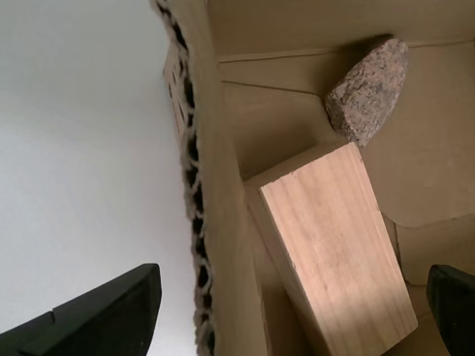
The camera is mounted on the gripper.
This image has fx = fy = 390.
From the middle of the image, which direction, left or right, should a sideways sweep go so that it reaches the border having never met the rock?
left

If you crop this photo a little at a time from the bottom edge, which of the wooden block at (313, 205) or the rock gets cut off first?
the wooden block

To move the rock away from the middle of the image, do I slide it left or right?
right

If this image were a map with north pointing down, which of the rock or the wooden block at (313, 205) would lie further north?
the wooden block

